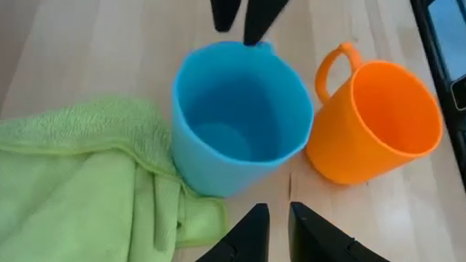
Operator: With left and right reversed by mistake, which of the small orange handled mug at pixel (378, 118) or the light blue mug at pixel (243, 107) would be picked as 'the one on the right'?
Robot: The light blue mug
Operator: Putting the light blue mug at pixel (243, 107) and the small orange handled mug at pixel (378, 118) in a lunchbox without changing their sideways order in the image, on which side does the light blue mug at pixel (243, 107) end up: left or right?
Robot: Left
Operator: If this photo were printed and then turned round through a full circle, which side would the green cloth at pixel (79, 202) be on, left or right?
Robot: Left
